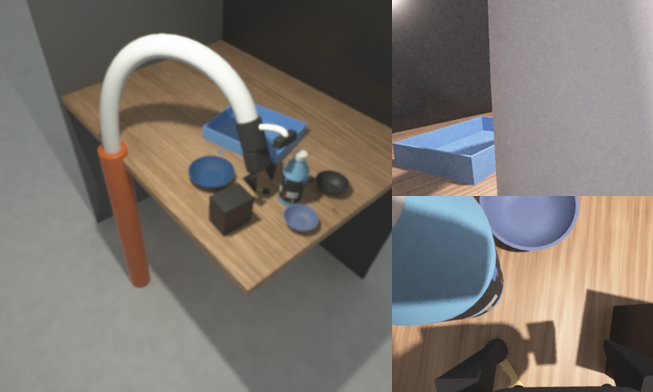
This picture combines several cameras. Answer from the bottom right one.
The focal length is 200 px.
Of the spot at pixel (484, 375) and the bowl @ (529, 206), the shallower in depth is the spot at pixel (484, 375).
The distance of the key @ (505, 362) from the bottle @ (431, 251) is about 14.5 centimeters.
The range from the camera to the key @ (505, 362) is 18.4 centimeters.
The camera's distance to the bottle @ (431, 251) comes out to 5.9 centimeters.
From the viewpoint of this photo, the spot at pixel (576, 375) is 18.9 centimeters away.
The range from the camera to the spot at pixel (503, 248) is 19.6 centimeters.
